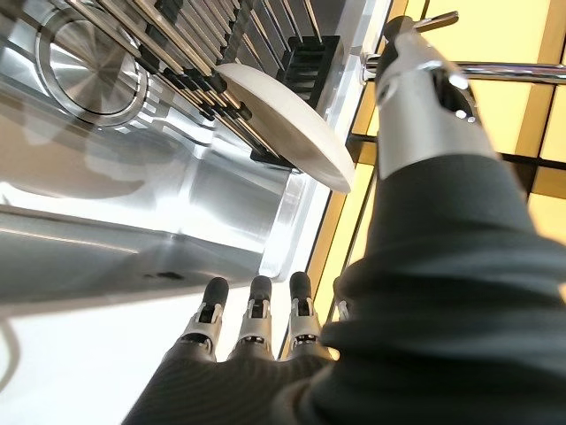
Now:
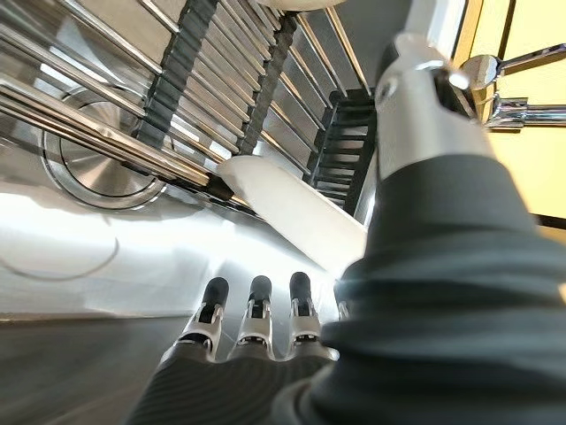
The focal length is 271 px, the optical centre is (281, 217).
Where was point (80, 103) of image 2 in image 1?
[67, 18]
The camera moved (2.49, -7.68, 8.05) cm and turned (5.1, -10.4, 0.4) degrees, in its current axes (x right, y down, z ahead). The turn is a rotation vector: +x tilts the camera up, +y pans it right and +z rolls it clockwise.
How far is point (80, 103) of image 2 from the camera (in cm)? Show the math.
In image 1: (67, 18)
Lens distortion: small
Corrected for the turn = (67, 18) rotated by (-5.1, 10.4, -0.4) degrees = (145, 73)
Disparity in x = 145 - 80 = 65 px
Pixels from centre = 145 - 281 = -136 px
Depth = (focal length · move right - pixels from centre · move ahead) / disparity = (271 · 2.49 - (-136) · 8.05) / 65 = (674.79 - (-1094.8)) / 65 = 1769.59 / 65 = 27.2 cm
